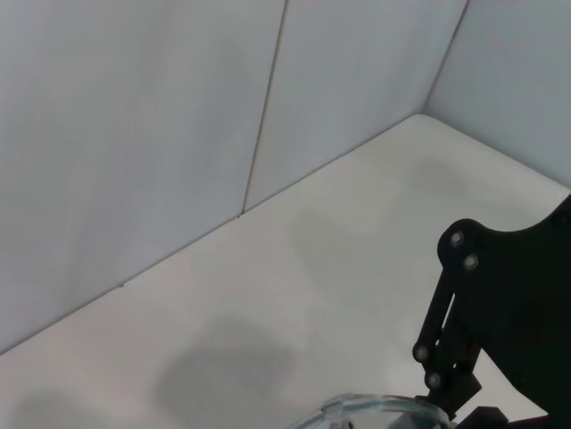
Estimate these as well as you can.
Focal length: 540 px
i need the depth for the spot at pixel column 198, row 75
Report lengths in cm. 35.7 centimeters
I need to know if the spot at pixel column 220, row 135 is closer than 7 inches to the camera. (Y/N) N
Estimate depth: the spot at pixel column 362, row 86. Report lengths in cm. 57.5 centimeters
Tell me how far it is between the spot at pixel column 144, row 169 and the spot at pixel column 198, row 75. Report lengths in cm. 7.2 centimeters
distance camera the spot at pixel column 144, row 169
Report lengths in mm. 367 millimeters
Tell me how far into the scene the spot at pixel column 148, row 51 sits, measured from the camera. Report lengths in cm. 31.2 centimeters
